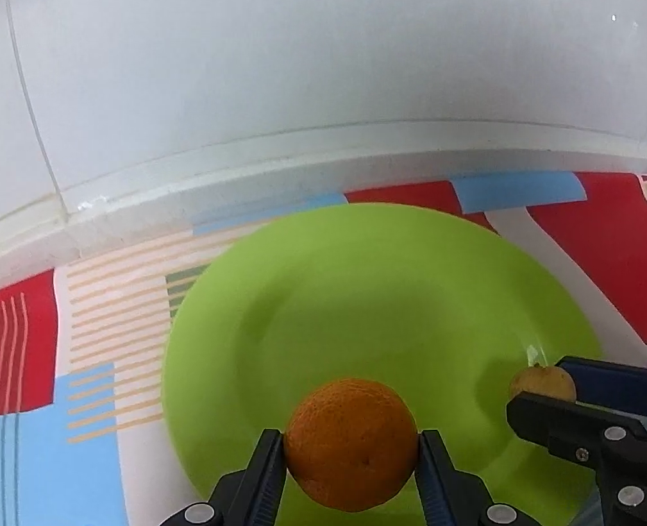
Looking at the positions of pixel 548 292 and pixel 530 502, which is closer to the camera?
pixel 530 502

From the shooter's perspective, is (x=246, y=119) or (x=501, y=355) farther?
(x=246, y=119)

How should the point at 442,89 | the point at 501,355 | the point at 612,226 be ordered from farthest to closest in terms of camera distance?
1. the point at 612,226
2. the point at 442,89
3. the point at 501,355

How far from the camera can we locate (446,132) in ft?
0.946

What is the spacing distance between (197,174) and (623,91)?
1.378 feet

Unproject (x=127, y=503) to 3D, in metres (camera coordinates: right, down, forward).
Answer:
(-0.088, 0.098, 0.132)

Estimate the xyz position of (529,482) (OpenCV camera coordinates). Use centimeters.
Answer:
(8.5, 8.6, 12.6)

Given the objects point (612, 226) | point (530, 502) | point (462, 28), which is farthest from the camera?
point (612, 226)

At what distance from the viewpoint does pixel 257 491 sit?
78mm

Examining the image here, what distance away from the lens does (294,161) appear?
258mm

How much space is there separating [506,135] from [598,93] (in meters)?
0.131

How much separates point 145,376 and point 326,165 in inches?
6.80

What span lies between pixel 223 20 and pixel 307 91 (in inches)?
2.90

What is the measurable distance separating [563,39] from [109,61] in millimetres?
334

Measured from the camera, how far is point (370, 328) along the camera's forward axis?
198 millimetres

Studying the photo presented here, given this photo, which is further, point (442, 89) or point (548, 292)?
point (442, 89)

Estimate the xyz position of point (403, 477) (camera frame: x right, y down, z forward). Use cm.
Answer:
(2.2, 5.8, 9.5)

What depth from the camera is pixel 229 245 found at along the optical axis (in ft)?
0.795

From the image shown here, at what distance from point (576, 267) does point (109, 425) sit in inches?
12.40

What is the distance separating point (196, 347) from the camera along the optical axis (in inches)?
6.87

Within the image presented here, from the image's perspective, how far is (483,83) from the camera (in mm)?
269

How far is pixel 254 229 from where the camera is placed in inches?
9.85

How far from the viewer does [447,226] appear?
243 mm
